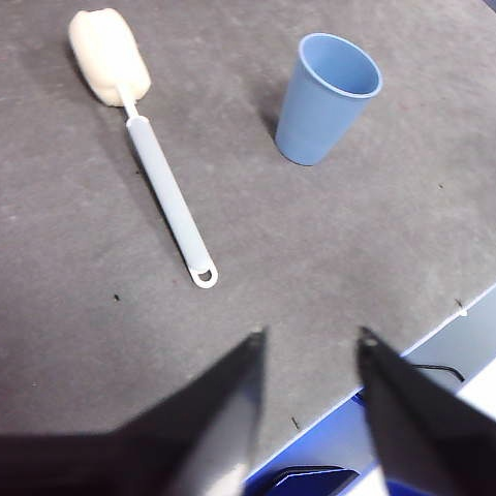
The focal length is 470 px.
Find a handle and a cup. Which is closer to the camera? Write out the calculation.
Handle: at (179, 217), depth ~ 38.0 cm
Cup: at (342, 67), depth ~ 47.3 cm
Depths: 38.0 < 47.3
Answer: handle
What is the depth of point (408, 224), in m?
0.510
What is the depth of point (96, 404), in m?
0.299
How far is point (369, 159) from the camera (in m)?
0.548
